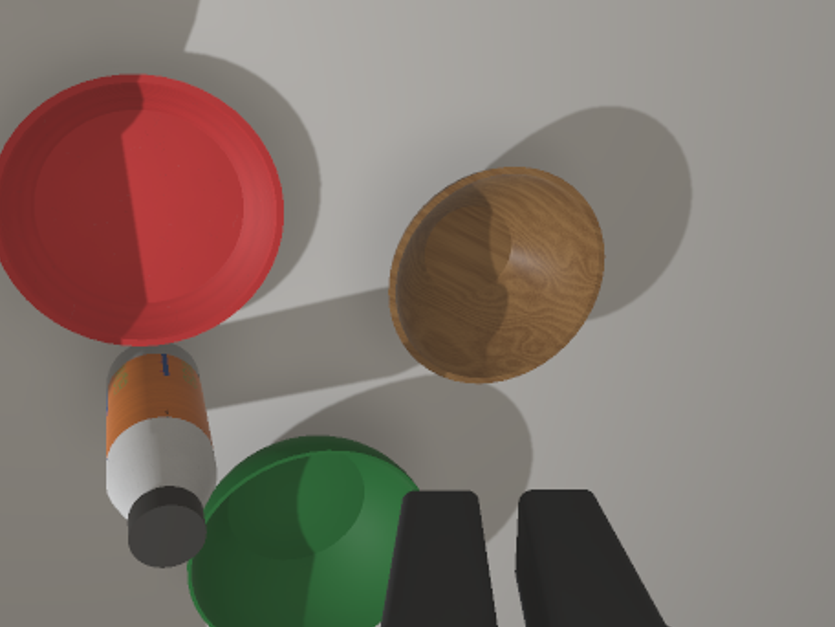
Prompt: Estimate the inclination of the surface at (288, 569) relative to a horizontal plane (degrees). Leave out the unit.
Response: 48

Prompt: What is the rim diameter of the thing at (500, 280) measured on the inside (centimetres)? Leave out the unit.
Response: 11.1

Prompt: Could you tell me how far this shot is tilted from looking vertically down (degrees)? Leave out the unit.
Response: 30

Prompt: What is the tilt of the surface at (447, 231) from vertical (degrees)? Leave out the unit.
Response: 89

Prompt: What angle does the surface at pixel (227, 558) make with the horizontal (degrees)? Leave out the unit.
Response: 52

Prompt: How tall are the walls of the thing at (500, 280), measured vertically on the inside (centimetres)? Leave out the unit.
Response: 4.5

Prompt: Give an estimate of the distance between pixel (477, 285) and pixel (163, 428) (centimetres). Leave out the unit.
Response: 19.6

